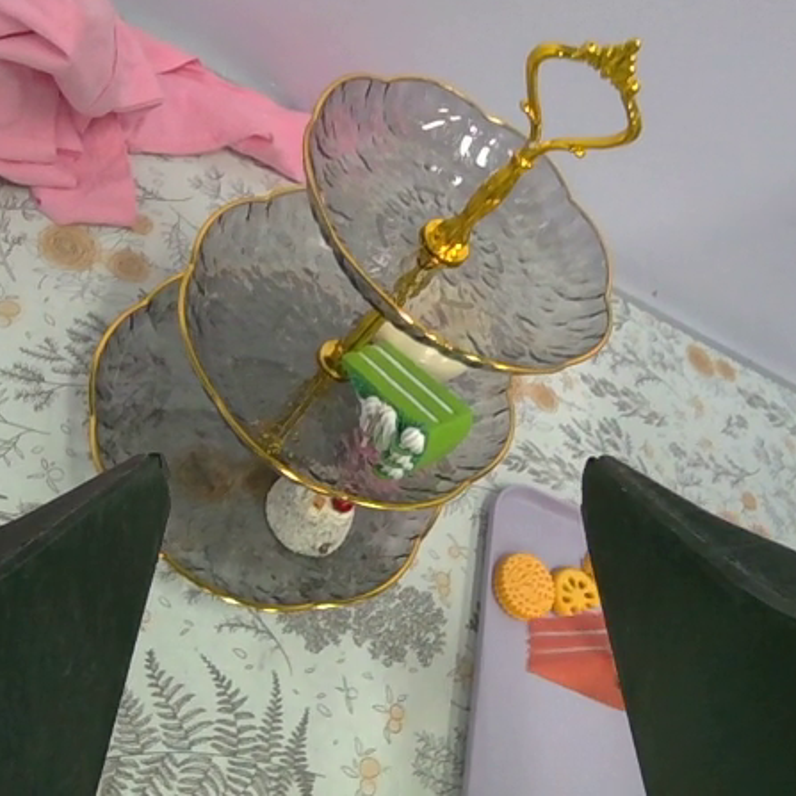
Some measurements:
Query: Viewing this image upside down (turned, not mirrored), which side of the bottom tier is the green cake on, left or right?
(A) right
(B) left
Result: (B)
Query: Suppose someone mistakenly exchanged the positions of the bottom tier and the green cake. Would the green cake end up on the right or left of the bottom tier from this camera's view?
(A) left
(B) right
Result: (A)
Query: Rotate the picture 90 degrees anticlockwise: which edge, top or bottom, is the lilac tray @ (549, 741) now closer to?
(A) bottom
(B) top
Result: (B)
